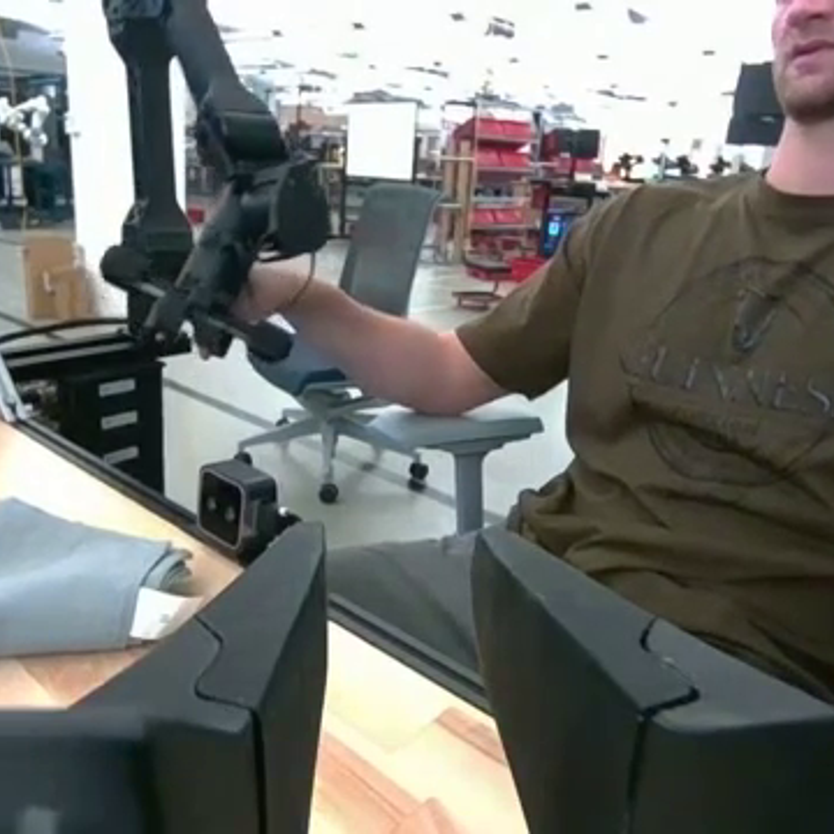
- finger alignment to the grey napkin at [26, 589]: 17.7 cm left / 16.7 cm down
